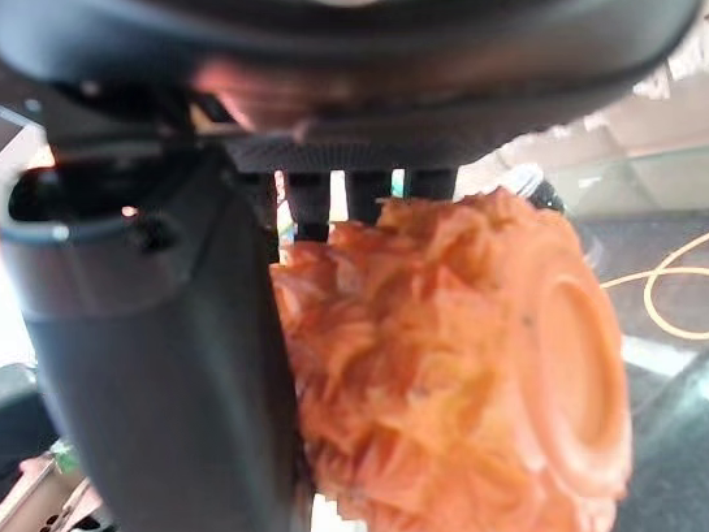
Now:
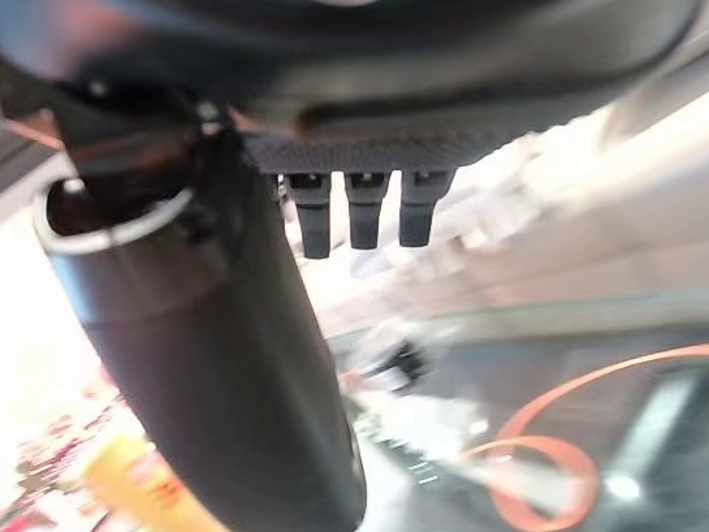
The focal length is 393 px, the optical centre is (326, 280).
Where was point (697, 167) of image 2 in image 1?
out of view
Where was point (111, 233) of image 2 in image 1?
moved
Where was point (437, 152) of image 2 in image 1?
on the gripper
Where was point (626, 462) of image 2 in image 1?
out of view
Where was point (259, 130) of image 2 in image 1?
on the gripper
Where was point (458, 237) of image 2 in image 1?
hidden
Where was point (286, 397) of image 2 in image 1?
on the gripper
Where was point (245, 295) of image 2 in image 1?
on the gripper
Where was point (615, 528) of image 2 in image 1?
out of view
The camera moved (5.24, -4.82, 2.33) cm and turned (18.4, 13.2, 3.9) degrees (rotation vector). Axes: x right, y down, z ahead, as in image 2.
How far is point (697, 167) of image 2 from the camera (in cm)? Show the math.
Match in image 1: out of view, so can't triangulate
Depth ≈ 40.8 cm
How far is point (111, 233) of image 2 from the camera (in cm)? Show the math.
Match in image 1: it moved, so can't triangulate
Depth ≈ 5.3 cm
